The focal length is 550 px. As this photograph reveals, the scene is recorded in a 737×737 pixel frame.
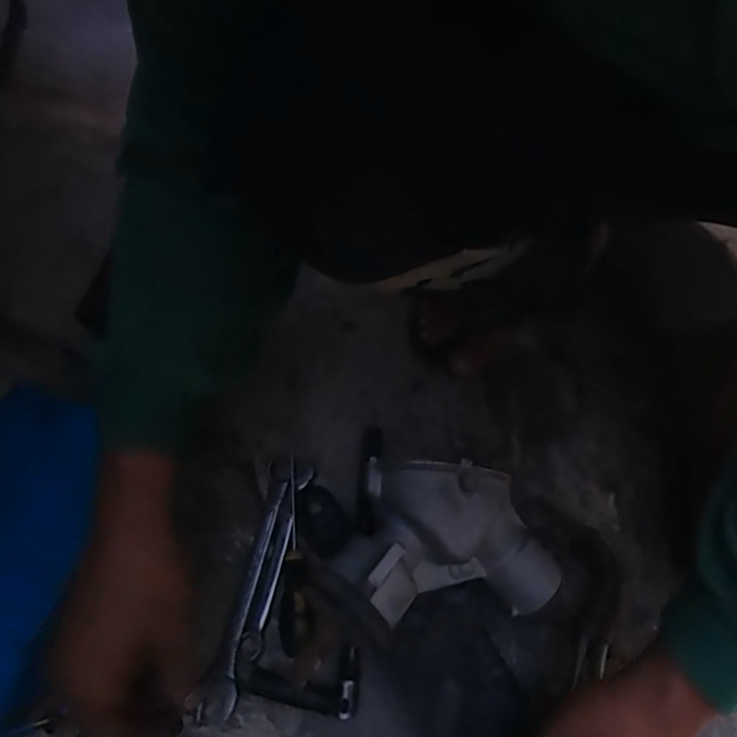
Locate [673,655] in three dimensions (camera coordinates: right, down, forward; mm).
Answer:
(164, 154, 293)

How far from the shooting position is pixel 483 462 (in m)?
0.506

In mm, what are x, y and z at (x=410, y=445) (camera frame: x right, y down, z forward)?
(40, 73, 519)

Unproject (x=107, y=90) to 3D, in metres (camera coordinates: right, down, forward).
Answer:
(-0.515, -0.549, 1.079)

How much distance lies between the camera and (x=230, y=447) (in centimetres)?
51.1

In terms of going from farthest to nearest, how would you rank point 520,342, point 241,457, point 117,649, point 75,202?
point 75,202, point 520,342, point 241,457, point 117,649

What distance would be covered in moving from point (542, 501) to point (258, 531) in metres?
0.254

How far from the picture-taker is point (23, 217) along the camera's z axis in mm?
855

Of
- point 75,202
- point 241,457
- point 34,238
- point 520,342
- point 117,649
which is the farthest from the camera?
point 75,202

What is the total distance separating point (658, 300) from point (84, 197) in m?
0.963

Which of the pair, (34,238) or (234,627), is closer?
(234,627)

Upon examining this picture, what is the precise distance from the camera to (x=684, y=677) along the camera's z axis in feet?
0.934

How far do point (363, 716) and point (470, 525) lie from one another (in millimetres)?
176

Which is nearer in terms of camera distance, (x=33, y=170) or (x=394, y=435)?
(x=394, y=435)

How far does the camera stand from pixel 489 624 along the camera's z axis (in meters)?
0.435

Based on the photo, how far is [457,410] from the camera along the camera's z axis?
0.536 m

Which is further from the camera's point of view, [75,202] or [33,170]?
[75,202]

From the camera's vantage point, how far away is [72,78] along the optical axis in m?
1.010

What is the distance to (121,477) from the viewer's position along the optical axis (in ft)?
1.079

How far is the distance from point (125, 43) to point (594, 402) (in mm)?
1197

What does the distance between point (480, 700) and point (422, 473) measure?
0.604 feet

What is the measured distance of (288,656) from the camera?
42.0 cm

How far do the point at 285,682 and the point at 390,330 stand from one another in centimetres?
33.3
